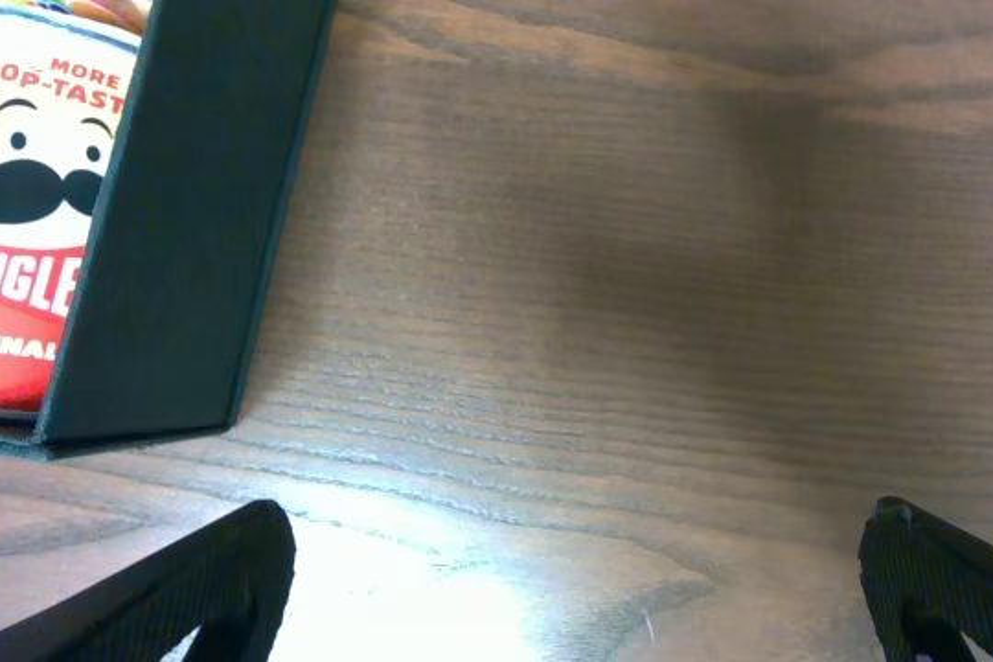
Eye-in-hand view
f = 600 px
What lateral offset do the fingertips have to make up to be aligned with the box near column 192, row 203?
=> Left by 10.9 cm.
What's the approach-axis offset to the box near column 192, row 203 from the fingertips?
=> About 9.7 cm.
In the end effector frame, what up/down move lines me up with the box near column 192, row 203?
=> Up by 3.3 cm.
